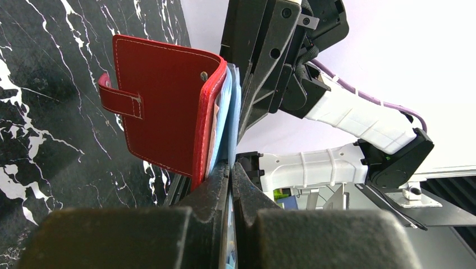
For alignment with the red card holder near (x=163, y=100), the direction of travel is left.
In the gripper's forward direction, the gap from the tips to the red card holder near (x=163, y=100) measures 0.04m.
